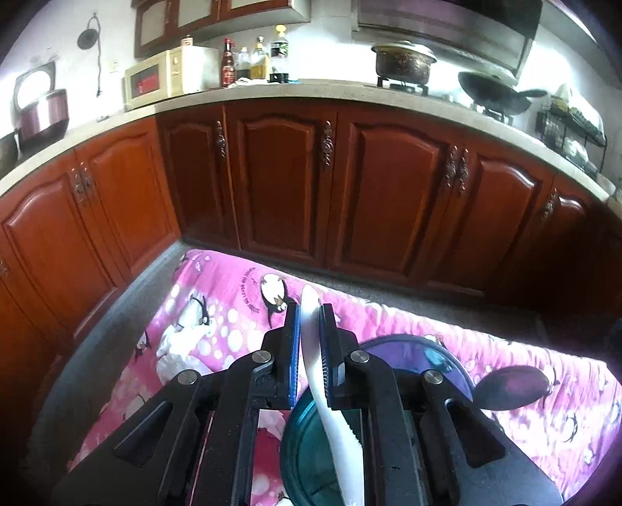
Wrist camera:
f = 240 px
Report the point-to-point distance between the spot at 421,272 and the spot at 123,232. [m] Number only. 1.251
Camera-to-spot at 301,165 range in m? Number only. 0.768
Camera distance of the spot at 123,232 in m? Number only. 0.800
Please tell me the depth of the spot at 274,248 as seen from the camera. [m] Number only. 1.043
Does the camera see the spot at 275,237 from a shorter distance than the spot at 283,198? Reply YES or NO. NO
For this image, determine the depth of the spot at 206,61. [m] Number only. 0.888
